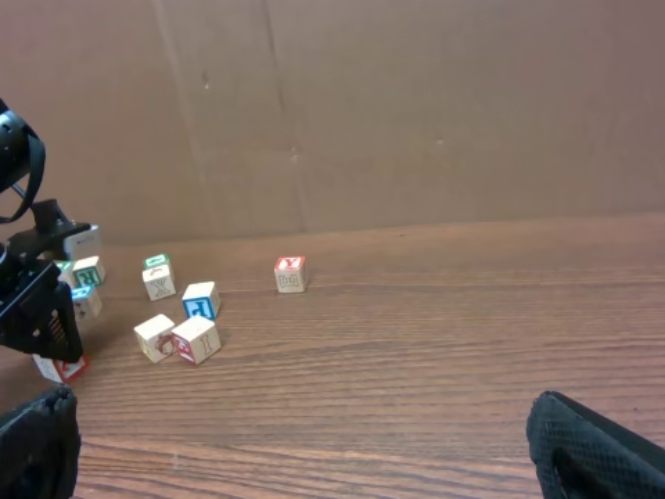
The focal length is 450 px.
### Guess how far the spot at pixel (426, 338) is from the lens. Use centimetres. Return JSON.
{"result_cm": 41}

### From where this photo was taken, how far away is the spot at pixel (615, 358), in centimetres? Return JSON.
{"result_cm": 35}

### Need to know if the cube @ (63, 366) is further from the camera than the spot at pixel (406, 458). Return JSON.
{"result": true}

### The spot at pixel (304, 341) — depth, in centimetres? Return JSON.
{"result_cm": 42}

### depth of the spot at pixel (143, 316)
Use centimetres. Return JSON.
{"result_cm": 50}

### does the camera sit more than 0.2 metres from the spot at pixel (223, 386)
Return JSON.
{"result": true}

